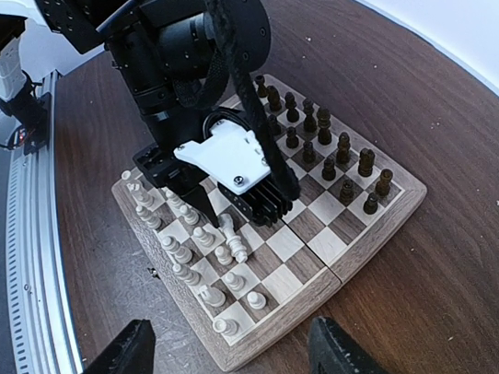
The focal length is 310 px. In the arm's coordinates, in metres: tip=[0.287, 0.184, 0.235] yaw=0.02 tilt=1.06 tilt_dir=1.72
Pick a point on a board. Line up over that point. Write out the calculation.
Board: at (302, 258)
Spot straight below the gripper: (285, 354)
Error right in the image ≈ 0.026 m
Error up in the image ≈ 0.094 m
Image right, in the arm's axes = (cos(yaw), sin(yaw)) = (cos(0.02), sin(0.02)) = (1.000, 0.020)
Image up, in the arm's axes = (-sin(yaw), cos(yaw)) = (-0.020, 1.000)
Move = error right × image right + error up × image up = 0.026 × (1.000, 0.020) + 0.094 × (-0.020, 1.000) = (0.024, 0.095) m
Goal = tip + move = (0.287, 0.184) + (0.024, 0.095) = (0.311, 0.279) m
Length of the move = √(0.024² + 0.095²) = 0.098 m
Lined up before the move (within 0.02 m)? 0.098 ≥ 0.02, so no
